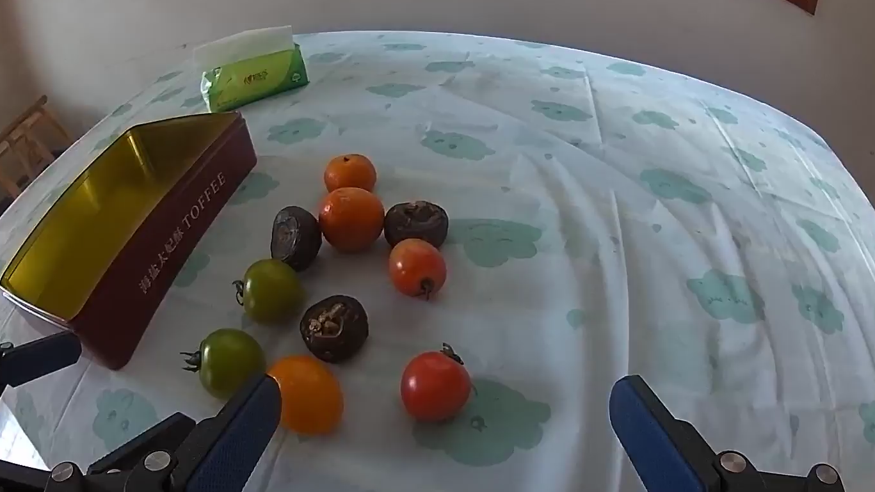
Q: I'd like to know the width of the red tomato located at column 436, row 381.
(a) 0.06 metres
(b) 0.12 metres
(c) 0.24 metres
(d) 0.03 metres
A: d
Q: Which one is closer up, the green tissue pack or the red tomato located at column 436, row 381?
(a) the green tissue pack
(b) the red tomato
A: b
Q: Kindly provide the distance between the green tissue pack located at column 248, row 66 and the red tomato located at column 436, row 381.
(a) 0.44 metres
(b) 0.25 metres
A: a
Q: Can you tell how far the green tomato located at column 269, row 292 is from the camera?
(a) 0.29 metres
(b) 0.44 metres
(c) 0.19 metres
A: c
